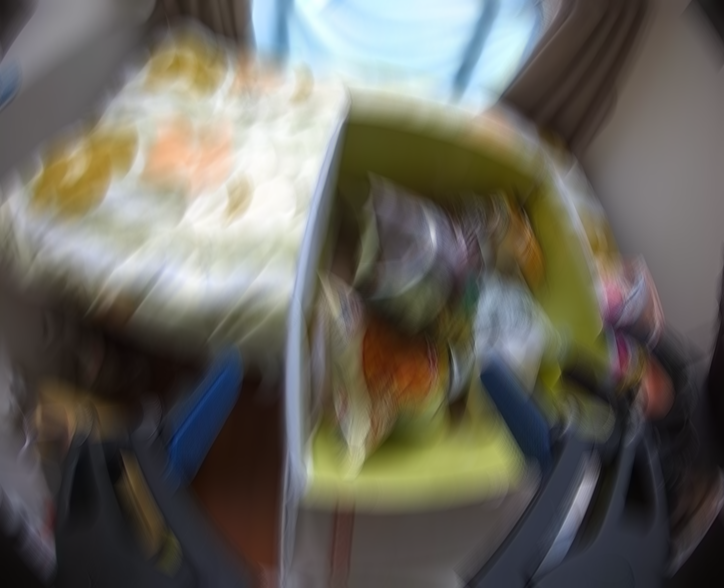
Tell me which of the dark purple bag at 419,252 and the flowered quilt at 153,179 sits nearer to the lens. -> The dark purple bag
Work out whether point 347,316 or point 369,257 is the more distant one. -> Point 369,257
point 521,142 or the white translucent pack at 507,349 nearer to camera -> The white translucent pack at 507,349
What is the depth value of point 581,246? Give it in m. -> About 0.230 m
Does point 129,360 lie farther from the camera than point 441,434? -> Yes
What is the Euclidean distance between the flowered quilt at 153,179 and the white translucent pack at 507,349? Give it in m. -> About 0.760 m
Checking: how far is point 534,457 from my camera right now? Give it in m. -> About 0.064 m
